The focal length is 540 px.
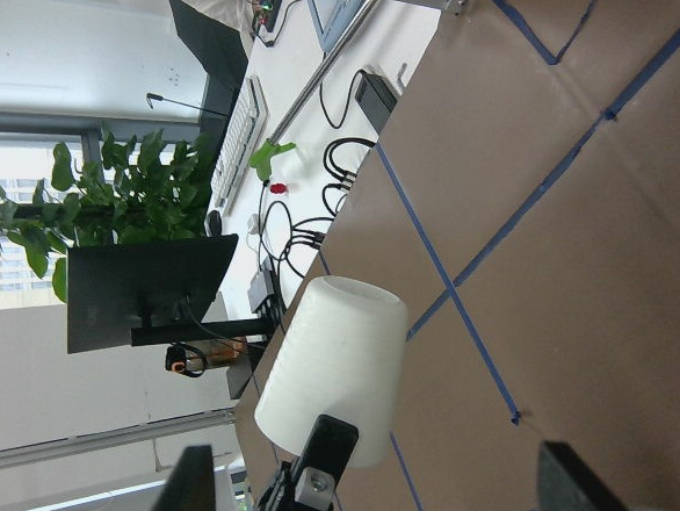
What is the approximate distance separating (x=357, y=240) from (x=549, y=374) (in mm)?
362

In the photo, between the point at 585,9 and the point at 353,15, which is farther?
the point at 353,15

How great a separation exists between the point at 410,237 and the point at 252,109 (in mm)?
755

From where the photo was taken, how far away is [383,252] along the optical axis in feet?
2.42

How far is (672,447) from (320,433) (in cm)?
29.9

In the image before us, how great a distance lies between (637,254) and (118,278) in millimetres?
918

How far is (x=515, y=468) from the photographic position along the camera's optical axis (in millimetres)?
549

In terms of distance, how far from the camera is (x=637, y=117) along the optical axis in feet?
1.37

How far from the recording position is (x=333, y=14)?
0.91m

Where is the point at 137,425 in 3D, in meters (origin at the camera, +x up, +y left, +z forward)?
(-0.431, 0.514, 1.356)

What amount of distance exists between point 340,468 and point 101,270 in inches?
34.19

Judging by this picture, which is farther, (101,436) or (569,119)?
(101,436)

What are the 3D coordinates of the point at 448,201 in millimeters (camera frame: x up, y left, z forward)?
(61, -123, 616)

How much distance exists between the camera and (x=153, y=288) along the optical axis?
1.13 meters

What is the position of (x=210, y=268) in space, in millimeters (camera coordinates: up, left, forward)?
(-28, 274, 1140)

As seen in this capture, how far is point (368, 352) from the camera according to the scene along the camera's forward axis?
310 mm

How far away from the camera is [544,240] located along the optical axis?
1.643 ft

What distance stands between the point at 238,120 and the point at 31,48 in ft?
8.94

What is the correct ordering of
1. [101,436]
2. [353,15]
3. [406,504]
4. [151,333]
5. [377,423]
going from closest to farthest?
1. [377,423]
2. [406,504]
3. [353,15]
4. [151,333]
5. [101,436]

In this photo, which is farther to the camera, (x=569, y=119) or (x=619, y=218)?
(x=569, y=119)

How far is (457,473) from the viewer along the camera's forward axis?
2.069 feet

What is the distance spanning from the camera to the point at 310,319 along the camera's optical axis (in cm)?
31.9

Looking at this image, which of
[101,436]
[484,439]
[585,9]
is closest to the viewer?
[585,9]
